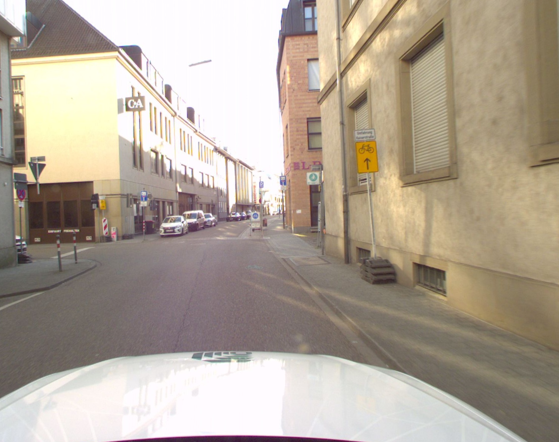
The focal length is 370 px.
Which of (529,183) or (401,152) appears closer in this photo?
(529,183)

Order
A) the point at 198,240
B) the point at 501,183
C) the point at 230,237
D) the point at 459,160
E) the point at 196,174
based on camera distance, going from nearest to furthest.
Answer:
the point at 501,183
the point at 459,160
the point at 198,240
the point at 230,237
the point at 196,174

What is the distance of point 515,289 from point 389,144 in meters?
3.71

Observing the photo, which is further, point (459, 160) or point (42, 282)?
point (42, 282)

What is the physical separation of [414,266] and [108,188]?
2117cm

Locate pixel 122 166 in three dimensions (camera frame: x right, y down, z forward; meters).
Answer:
(-10.64, -3.58, 23.11)

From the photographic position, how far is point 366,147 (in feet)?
25.3

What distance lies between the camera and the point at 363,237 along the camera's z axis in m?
9.23

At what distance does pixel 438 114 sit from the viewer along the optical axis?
6221mm

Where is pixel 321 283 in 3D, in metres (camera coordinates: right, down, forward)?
(0.76, 1.23, 7.71)

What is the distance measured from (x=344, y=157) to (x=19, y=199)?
11.7m

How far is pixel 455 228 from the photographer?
5625 millimetres

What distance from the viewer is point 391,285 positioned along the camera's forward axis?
23.9 feet

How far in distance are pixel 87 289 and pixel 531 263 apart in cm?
749

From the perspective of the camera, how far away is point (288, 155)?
25169mm

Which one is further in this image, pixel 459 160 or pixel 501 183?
pixel 459 160

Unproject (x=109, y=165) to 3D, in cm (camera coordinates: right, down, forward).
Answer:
(-1139, -363, 2274)

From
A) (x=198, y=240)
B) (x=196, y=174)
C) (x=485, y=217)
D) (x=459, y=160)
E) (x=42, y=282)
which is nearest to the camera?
(x=485, y=217)

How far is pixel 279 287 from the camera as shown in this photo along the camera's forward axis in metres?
7.50

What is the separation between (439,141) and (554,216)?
2479 millimetres

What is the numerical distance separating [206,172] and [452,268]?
159 feet

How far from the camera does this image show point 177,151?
38.5 m

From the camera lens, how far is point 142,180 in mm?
27157
